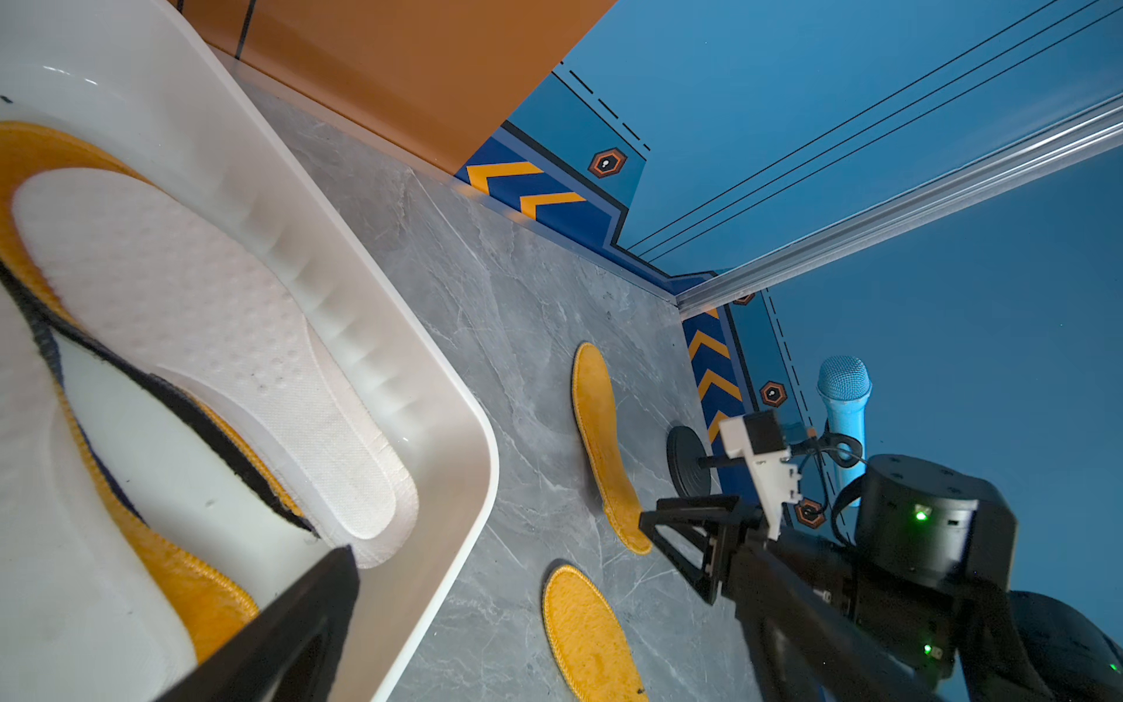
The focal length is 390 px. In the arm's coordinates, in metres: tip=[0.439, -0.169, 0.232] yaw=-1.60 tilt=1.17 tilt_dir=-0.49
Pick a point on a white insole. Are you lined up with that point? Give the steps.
White insole: at (161, 286)
Going straight down, the gripper lands at: (279, 573)
Gap right in the image ≈ -0.097 m
Gap up in the image ≈ 0.118 m
Image right, in the arm's axes = (cos(yaw), sin(yaw)) = (cos(-1.60), sin(-1.60)) = (-0.029, -1.000)
Image up, in the arm's axes = (-sin(yaw), cos(yaw)) = (1.000, -0.029)
Move = gap right · image right + gap up · image up = -0.097 · (-0.029, -1.000) + 0.118 · (1.000, -0.029) = (0.121, 0.094) m
New position = tip + move = (0.439, -0.169) + (0.121, 0.094) = (0.560, -0.075) m
Length of the move = √(0.121² + 0.094²) = 0.153 m
Lined up (within 0.02 m)? 0.153 ≥ 0.02, so no
